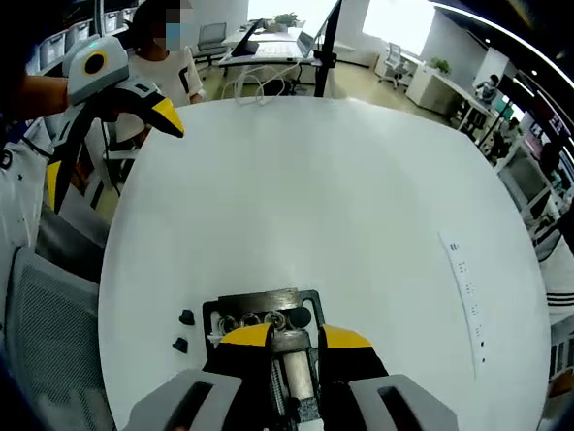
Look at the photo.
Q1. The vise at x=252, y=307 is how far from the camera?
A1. approx. 17.8 centimeters

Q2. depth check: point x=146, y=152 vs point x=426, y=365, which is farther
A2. point x=146, y=152

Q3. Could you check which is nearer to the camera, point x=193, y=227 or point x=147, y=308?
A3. point x=147, y=308

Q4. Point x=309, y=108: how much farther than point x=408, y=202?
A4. approx. 14.5 centimeters

